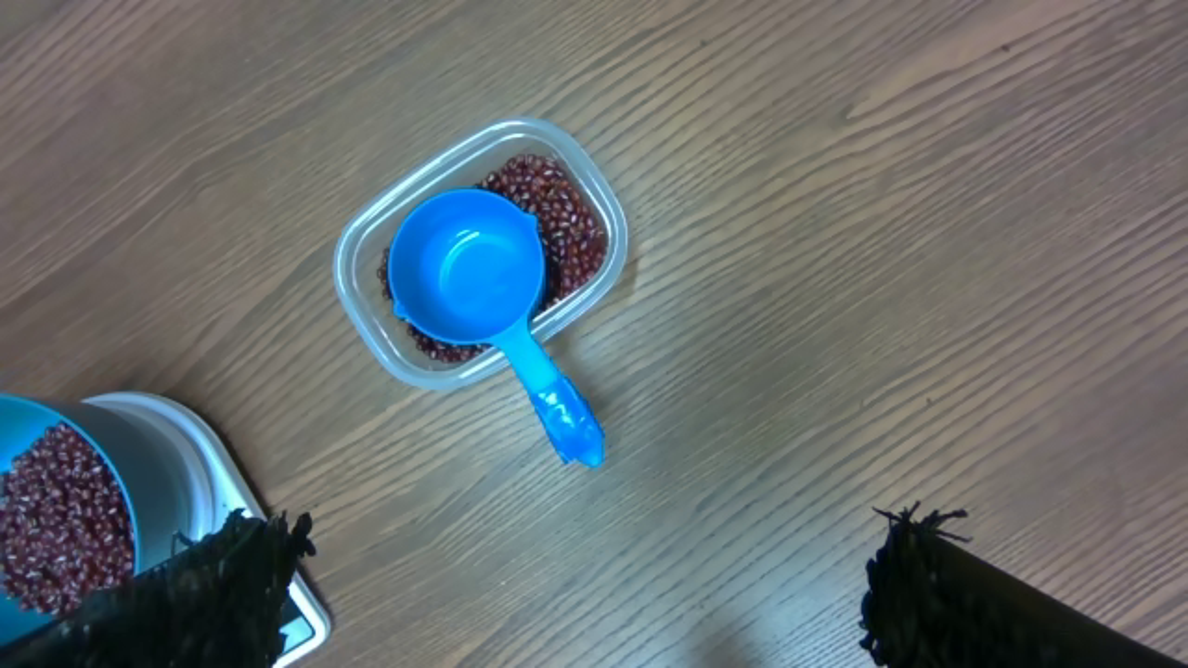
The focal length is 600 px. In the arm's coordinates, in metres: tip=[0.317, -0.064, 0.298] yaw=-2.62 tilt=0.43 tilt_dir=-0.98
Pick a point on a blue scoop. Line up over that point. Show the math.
Blue scoop: at (466, 269)
Where the gripper would land: (605, 385)
Offset right in the picture: about -0.086 m
Offset up in the picture: about 0.073 m
Picture right, in the arm's axes = (cos(yaw), sin(yaw)) = (cos(-2.62), sin(-2.62)) = (-0.867, -0.498)
Picture up, in the arm's axes = (-sin(yaw), cos(yaw)) = (0.498, -0.867)
Move = offset right * picture right + offset up * picture up = -0.086 * (-0.867, -0.498) + 0.073 * (0.498, -0.867) = (0.111, -0.020) m
Goal = tip + move = (0.317, -0.064) + (0.111, -0.020) = (0.428, -0.084) m
Distance to move = sqrt(0.111^2 + (-0.020)^2) = 0.113 m
Lined up already (within 0.02 m)? 0.113 >= 0.02, so no
